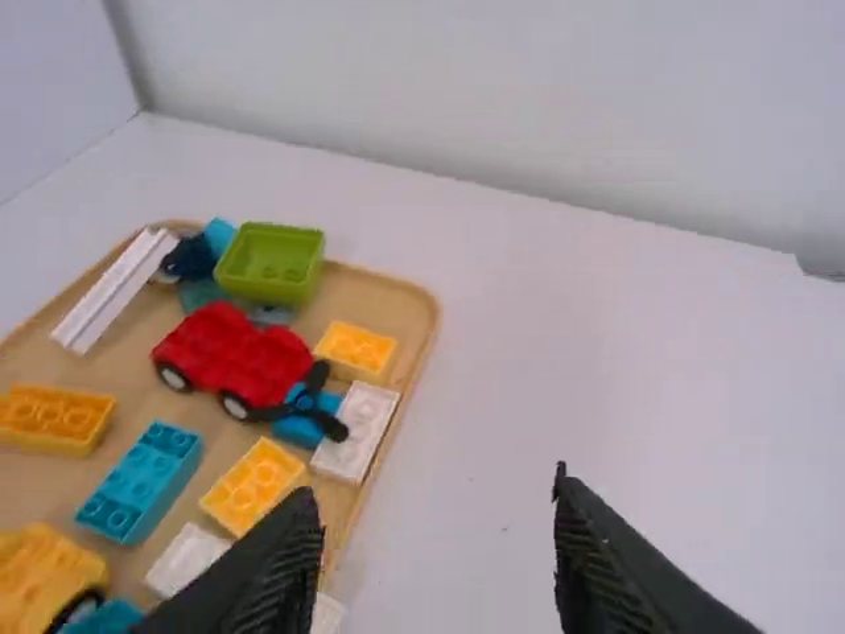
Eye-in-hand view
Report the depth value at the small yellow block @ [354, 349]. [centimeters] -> 34.3 centimeters
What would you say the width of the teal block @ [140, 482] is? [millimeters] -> 37 millimeters
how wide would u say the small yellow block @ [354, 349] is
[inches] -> 1.9 inches
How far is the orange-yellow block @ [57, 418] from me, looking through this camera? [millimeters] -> 295 millimeters
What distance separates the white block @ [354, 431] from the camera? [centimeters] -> 31.3 centimeters
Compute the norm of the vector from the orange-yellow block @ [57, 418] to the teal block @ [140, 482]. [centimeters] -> 7.3 centimeters
